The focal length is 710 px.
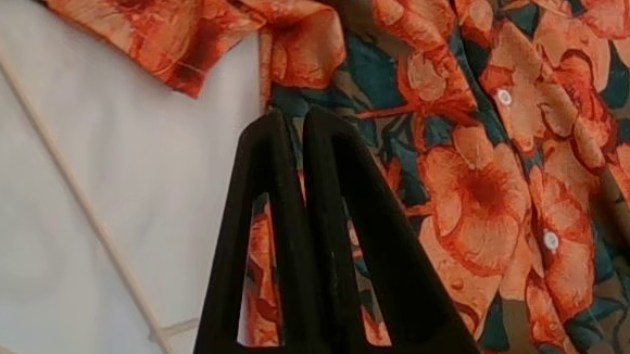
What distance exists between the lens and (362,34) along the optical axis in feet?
1.506

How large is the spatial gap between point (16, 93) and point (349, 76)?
0.678 ft

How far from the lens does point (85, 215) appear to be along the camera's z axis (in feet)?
1.151

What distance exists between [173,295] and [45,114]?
0.380 ft

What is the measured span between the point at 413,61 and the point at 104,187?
0.219m

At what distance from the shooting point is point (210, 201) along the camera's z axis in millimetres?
391

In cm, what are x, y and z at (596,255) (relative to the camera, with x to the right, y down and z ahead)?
(19.9, 5.6, 52.8)

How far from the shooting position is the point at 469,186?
0.465m

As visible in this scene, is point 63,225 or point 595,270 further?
point 595,270

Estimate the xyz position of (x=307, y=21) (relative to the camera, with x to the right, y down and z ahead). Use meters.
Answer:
(-0.005, -0.095, 0.429)

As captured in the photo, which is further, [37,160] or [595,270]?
[595,270]

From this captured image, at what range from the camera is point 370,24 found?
453mm

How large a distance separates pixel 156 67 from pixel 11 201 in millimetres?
104

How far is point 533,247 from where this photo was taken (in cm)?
50.5

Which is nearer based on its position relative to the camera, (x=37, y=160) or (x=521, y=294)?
(x=37, y=160)

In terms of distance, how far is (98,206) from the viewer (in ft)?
1.166

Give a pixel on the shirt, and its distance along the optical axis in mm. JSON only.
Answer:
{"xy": [494, 92], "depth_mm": 509}

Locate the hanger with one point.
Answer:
[28,109]

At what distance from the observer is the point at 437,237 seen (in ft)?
1.463
